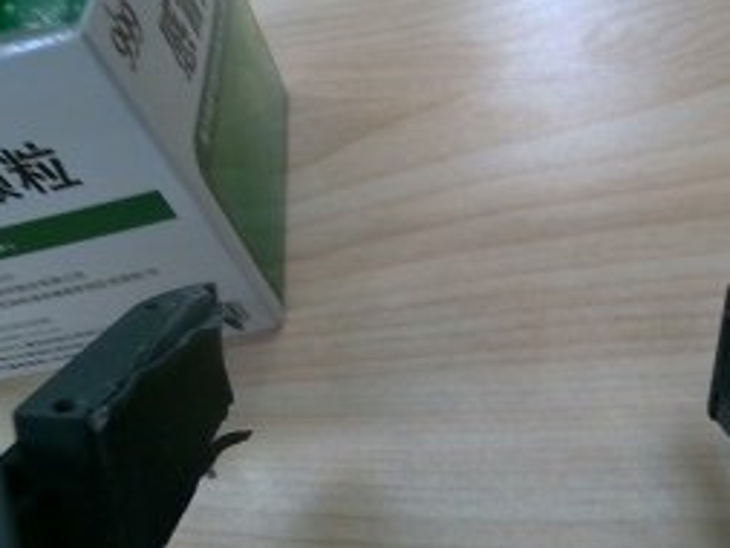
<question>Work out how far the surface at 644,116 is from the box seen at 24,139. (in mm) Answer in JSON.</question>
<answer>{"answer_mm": 132}</answer>
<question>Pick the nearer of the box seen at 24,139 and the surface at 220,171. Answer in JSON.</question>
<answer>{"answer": "box seen at 24,139"}</answer>
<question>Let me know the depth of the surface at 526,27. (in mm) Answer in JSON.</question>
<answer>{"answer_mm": 184}</answer>
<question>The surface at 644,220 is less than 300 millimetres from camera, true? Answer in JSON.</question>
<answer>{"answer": true}</answer>
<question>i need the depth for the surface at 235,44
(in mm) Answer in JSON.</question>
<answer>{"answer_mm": 148}</answer>
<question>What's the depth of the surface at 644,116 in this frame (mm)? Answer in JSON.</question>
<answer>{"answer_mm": 150}</answer>
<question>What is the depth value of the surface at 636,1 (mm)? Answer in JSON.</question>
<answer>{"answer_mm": 179}</answer>
